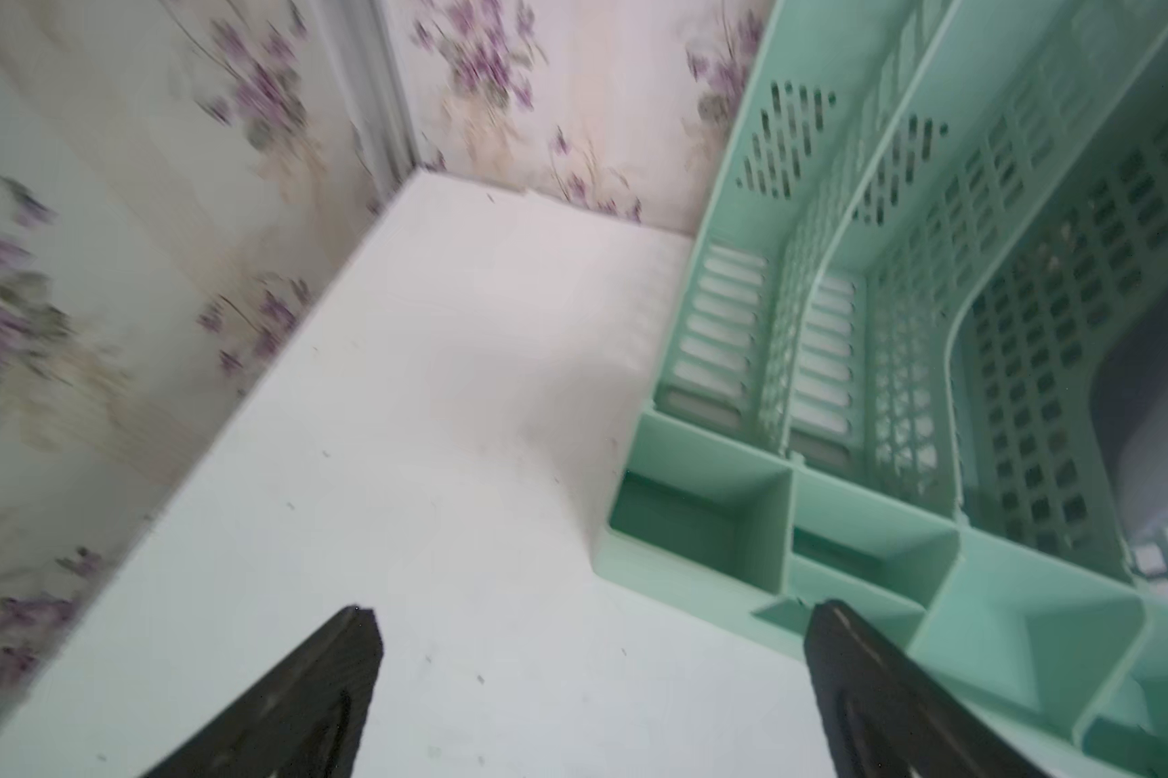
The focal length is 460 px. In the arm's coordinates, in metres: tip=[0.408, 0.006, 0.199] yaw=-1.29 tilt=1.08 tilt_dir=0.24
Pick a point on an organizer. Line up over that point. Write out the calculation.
Organizer: pixel (990, 158)
Where the gripper would land: (571, 675)
Gap right in the picture ≈ 0.257 m
Gap up in the picture ≈ 0.255 m
Picture right, in the arm's axes = (cos(yaw), sin(yaw)) = (cos(-1.29), sin(-1.29)) = (0.277, -0.961)
Picture up, in the arm's axes = (-sin(yaw), cos(yaw)) = (0.961, 0.277)
Move = gap right × picture right + gap up × picture up = 0.257 × (0.277, -0.961) + 0.255 × (0.961, 0.277) = (0.316, -0.176) m
Target = tip + move = (0.408, 0.006) + (0.316, -0.176) = (0.724, -0.170) m
Length of the move = √(0.316² + (-0.176)²) = 0.362 m
Lined up before moving (within 0.02 m)? 0.362 ≥ 0.02, so no
